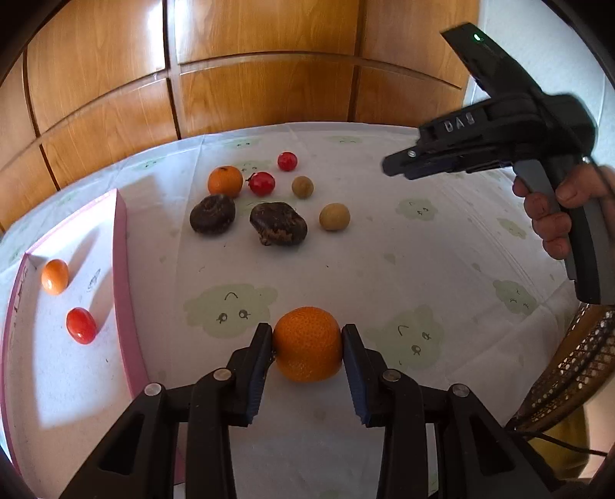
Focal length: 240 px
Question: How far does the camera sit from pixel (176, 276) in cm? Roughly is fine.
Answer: 17 centimetres

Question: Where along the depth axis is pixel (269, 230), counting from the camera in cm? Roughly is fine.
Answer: 17 centimetres

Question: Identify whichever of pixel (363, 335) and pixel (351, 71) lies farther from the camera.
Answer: Pixel (351, 71)

